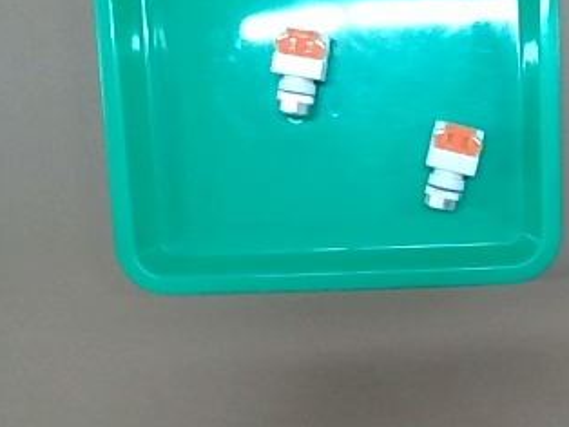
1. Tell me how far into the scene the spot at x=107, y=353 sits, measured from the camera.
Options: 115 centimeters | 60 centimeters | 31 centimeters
60 centimeters
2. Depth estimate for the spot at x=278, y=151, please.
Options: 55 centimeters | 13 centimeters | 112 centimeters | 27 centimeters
55 centimeters
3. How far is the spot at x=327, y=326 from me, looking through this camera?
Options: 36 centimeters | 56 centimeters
56 centimeters
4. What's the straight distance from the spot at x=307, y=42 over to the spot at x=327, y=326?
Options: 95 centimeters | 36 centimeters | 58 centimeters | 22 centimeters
22 centimeters
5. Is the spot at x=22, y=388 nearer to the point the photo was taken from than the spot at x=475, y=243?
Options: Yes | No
No
